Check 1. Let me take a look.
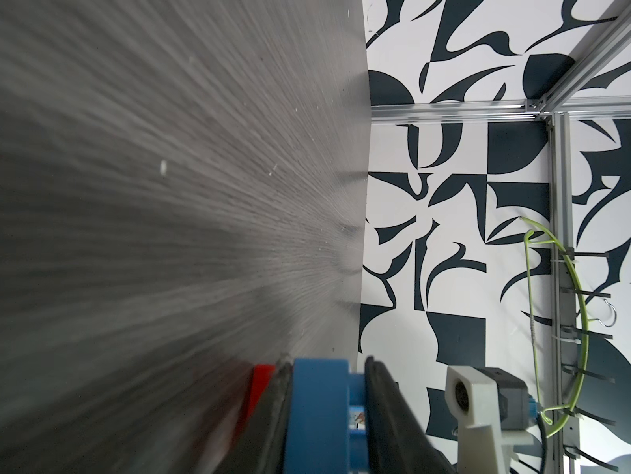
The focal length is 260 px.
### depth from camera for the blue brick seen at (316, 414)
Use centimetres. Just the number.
8.0

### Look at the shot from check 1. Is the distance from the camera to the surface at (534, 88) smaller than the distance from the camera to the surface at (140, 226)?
no

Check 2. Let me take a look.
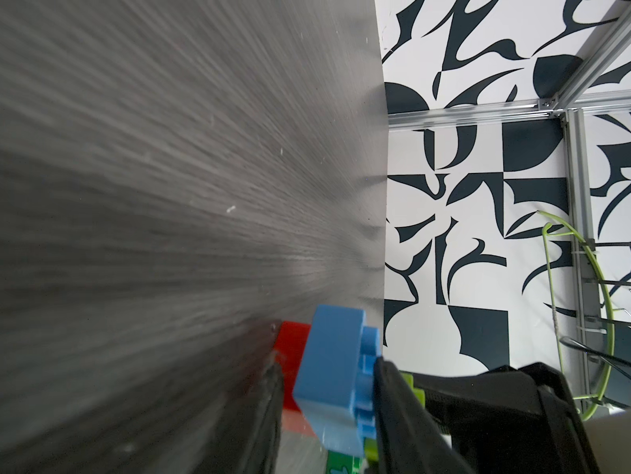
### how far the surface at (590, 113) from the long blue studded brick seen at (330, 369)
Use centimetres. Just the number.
90.3

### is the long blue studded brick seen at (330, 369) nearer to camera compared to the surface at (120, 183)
no

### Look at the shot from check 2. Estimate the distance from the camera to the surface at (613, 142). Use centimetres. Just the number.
58.7

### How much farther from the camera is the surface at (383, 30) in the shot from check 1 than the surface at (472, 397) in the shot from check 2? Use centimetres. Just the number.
34.1

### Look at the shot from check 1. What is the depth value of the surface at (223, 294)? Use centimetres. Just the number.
8.6

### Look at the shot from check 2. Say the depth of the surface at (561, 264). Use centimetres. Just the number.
59.2

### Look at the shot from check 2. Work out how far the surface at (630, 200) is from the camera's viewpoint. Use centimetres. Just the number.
56.2

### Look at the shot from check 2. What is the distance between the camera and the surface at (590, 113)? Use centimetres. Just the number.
60.5

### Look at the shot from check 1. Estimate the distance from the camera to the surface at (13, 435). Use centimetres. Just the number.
3.9

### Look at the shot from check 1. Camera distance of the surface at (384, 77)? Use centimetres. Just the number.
58.3

